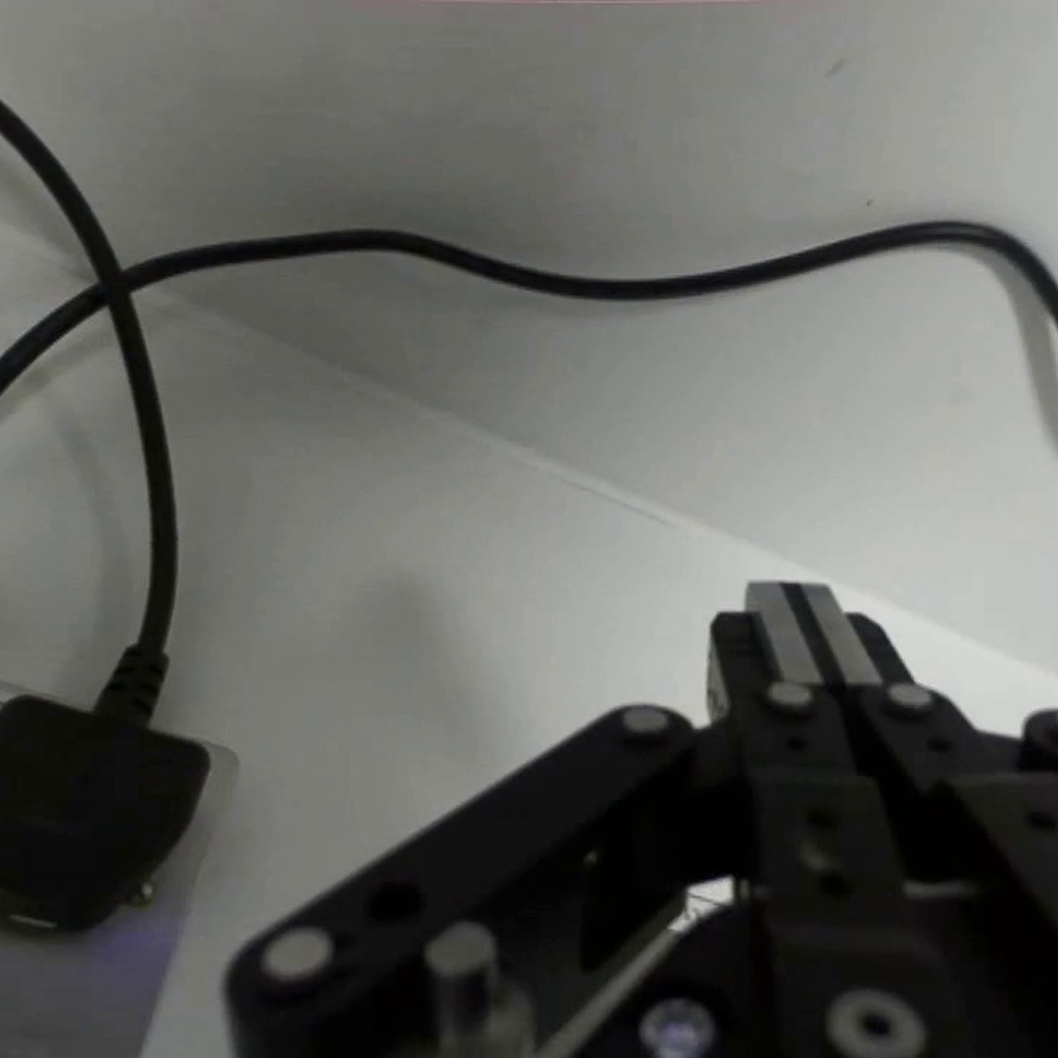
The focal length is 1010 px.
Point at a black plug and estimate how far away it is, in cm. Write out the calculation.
Location: (83, 783)
Opposite edges: (37, 698), (124, 901)
Size in the image = √((124 - 37)² + (901 - 698)²) = 221 px
True size ≈ 5.2 cm
Distance = focal length · true size / size in the image = 1010 · 5.2 / 221 = 23.8 cm
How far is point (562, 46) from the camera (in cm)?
29.4
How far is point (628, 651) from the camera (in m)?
0.371
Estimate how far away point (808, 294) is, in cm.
34.9
